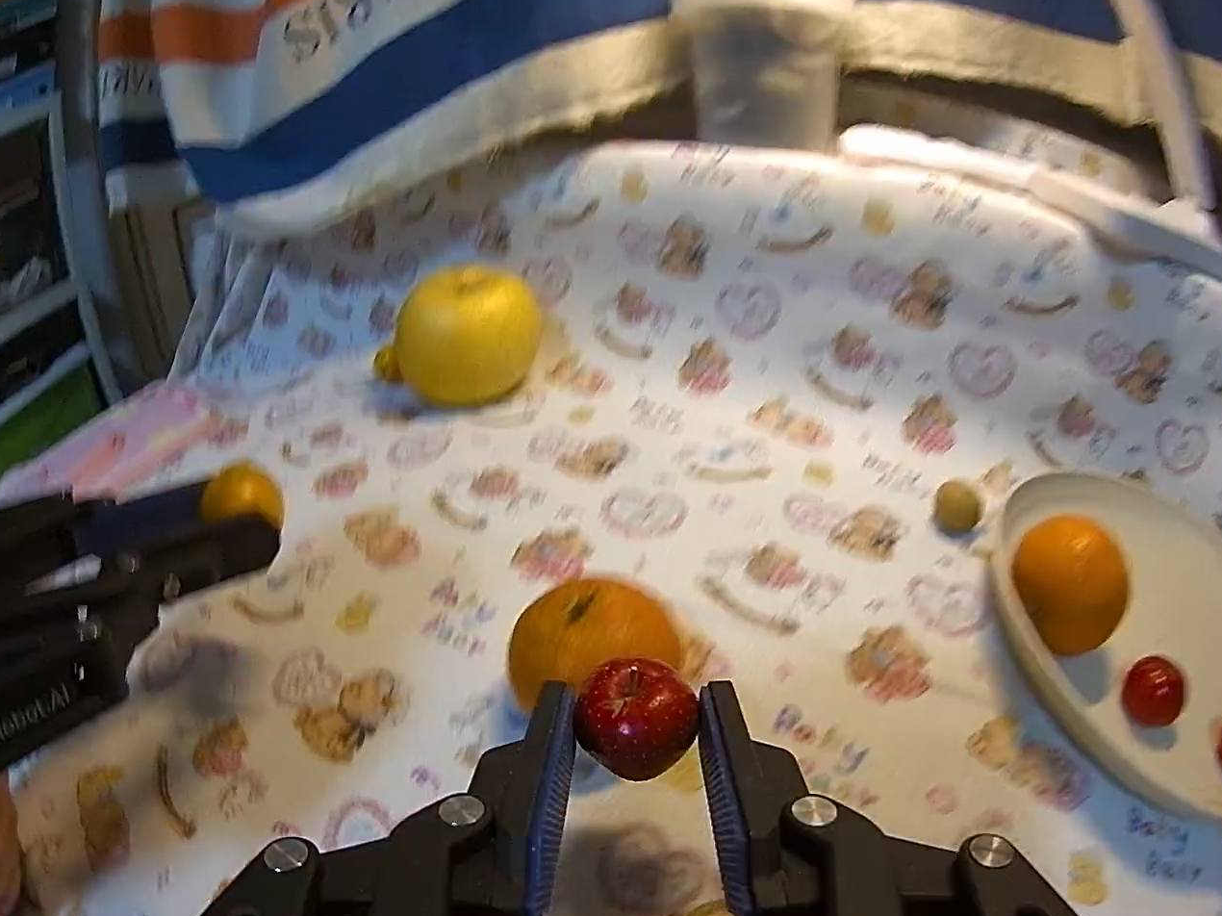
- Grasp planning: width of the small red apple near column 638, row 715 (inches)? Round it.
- 1in
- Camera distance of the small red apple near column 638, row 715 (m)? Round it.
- 0.11m
